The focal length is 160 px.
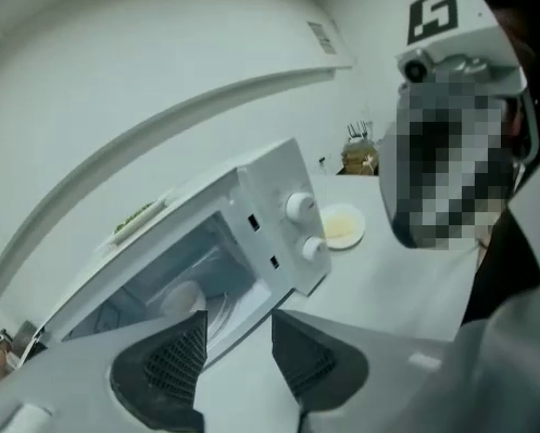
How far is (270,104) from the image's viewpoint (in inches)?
58.65

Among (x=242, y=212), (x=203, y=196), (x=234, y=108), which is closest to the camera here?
(x=203, y=196)

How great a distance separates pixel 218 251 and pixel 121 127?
1077mm

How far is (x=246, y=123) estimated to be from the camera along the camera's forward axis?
1.37m

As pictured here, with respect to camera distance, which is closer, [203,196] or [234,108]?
[203,196]

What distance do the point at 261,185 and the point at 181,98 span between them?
4.086 ft

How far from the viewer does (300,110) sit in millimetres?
1723

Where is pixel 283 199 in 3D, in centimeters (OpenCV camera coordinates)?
(1.6, -2.1, 20.8)

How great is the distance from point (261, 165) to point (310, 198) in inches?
3.02

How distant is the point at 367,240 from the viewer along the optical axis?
1.158ft

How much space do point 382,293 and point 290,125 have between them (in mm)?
1795

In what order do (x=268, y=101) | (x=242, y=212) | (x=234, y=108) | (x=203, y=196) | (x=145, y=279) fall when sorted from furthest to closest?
(x=268, y=101) → (x=234, y=108) → (x=145, y=279) → (x=242, y=212) → (x=203, y=196)

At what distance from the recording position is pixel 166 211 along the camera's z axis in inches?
6.35

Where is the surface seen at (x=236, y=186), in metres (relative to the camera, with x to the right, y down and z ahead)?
(-0.040, -0.037, 0.195)

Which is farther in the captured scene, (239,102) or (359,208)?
(239,102)

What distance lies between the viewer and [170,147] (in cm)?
104.5

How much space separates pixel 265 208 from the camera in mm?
198

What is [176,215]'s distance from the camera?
6.31 inches

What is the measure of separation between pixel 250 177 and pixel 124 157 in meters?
1.26

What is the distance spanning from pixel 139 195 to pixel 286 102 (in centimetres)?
165.4

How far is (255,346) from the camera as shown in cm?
24.2

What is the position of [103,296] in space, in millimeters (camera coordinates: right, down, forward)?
(-186, 89, 116)

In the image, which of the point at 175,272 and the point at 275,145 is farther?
the point at 175,272
